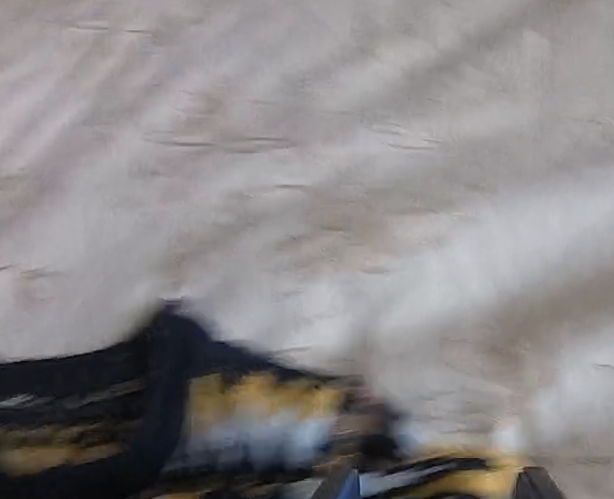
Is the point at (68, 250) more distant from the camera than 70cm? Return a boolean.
false
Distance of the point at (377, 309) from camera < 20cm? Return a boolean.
false
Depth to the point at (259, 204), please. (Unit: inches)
13.1in
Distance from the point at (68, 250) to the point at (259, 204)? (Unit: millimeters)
130mm
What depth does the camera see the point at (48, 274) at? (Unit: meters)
0.381m
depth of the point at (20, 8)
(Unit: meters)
0.739m
